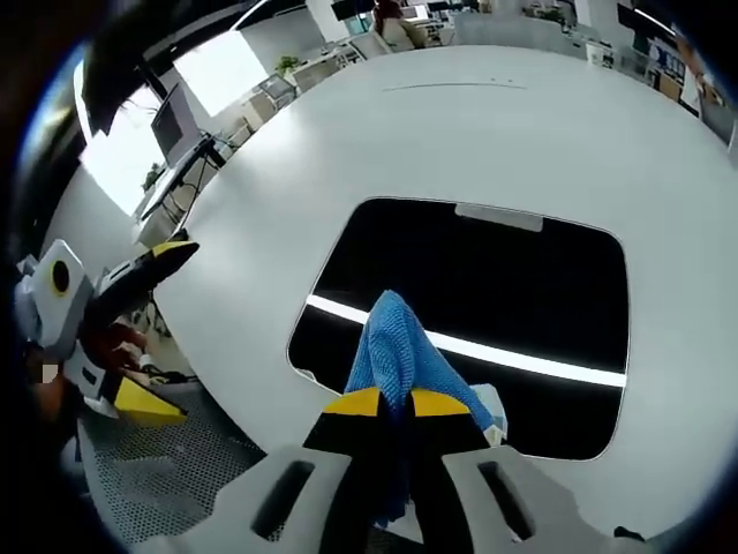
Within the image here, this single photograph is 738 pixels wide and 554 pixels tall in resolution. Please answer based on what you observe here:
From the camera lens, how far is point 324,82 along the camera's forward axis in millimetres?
708

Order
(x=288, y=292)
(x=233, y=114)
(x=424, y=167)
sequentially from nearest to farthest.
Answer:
(x=288, y=292) < (x=424, y=167) < (x=233, y=114)

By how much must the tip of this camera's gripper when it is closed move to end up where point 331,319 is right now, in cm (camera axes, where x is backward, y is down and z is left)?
(-3.8, -2.9, 4.7)

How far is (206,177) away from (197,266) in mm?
2921

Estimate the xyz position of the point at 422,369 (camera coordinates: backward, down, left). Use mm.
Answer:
(-105, 41, -18)

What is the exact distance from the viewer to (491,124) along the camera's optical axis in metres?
0.228

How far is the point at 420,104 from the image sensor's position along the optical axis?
305mm

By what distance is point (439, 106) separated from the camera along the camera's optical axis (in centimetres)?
28.4

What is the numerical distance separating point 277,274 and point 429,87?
16.76 inches

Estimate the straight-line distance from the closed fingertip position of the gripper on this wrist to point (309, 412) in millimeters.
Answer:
71

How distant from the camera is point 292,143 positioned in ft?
1.255

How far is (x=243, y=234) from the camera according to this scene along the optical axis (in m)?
0.275

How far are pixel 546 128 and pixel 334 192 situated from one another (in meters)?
0.268

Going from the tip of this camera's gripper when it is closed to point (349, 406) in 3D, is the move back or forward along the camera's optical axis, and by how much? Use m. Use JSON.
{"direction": "back", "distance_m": 0.044}

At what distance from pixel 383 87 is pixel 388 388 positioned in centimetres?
57.4

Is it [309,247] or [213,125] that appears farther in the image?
[213,125]

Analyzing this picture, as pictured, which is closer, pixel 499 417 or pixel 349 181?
pixel 499 417

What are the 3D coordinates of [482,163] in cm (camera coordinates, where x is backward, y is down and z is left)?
(-19.8, -11.3, -9.5)

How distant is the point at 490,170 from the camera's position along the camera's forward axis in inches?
7.49

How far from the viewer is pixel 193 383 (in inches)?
7.33

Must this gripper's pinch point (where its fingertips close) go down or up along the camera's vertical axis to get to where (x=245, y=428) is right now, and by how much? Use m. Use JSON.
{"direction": "down", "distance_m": 0.066}

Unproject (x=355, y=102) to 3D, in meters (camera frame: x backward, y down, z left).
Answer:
(-0.401, -0.373, 0.057)

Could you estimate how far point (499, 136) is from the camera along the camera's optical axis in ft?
0.693

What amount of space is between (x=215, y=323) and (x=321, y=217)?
0.165m

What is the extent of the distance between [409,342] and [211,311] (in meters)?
0.243

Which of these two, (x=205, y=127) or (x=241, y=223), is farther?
(x=205, y=127)

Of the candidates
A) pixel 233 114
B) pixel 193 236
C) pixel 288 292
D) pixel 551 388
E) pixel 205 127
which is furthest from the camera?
pixel 233 114
